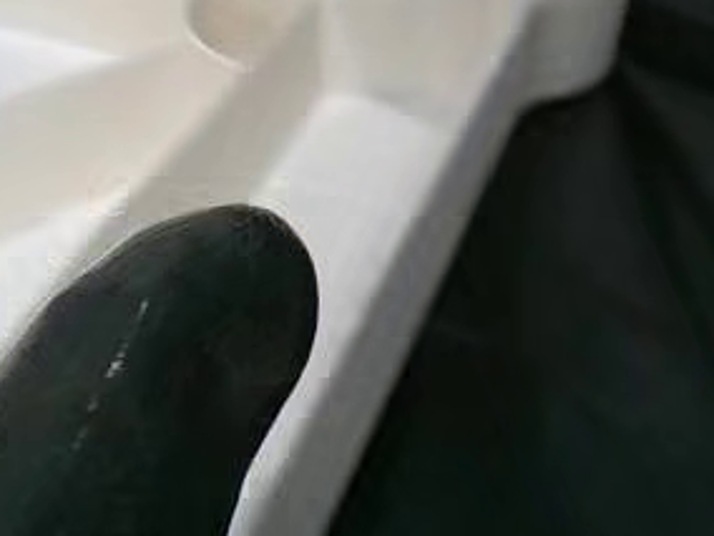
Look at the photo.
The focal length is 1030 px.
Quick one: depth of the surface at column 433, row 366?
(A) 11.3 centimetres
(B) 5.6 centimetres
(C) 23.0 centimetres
C
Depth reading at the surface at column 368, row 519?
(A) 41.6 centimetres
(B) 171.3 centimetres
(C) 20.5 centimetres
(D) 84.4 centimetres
C
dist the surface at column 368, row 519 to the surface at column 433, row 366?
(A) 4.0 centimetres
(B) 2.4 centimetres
A
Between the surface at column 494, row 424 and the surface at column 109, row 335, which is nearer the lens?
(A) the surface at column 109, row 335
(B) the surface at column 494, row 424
A
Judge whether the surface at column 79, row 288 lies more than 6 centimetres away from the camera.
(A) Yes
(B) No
A
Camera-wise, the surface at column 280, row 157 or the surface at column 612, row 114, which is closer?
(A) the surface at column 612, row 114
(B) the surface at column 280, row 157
B
